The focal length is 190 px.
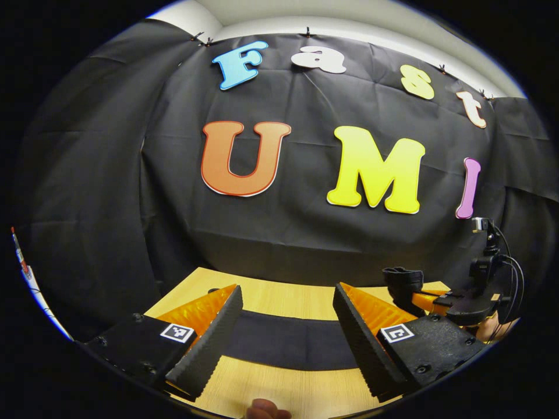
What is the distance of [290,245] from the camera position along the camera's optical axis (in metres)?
0.571

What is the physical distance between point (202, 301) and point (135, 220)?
668 millimetres

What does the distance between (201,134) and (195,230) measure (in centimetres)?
38.9

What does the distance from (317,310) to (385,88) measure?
0.915 m

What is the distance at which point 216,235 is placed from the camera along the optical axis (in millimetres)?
592

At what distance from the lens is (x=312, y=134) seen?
1.724ft

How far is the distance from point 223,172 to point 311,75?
0.517m

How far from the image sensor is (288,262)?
1.917 feet

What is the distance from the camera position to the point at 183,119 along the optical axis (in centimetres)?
56.0

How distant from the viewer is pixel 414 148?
48.8 centimetres

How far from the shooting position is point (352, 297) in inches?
4.53

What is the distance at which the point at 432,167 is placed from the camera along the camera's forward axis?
0.490m

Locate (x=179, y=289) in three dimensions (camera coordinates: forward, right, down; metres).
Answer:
(0.485, -0.328, 0.287)

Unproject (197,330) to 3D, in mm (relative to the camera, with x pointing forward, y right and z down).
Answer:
(74, -46, 74)

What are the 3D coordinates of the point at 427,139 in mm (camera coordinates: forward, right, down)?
(484, 541, -303)

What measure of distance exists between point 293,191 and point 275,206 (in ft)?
0.243

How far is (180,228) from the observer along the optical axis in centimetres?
61.5

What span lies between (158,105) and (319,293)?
1041 mm
